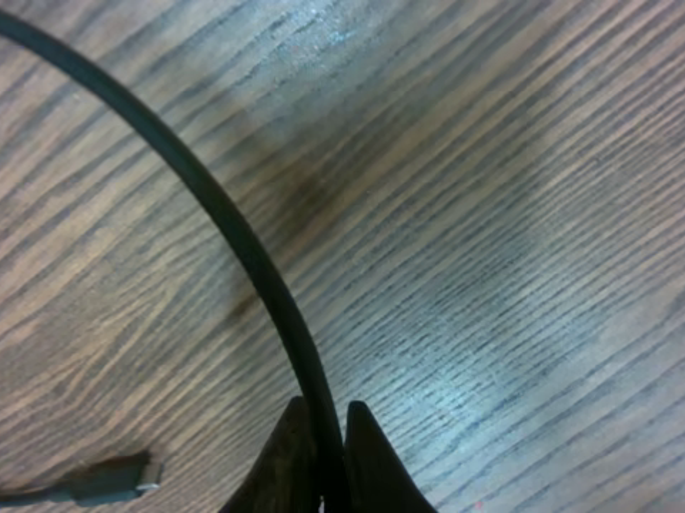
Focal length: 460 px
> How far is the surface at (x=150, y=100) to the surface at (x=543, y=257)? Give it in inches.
4.6 in
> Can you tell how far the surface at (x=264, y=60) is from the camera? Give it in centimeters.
11.7 cm
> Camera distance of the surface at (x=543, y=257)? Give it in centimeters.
13.3 cm
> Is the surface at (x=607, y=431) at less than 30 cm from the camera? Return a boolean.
true
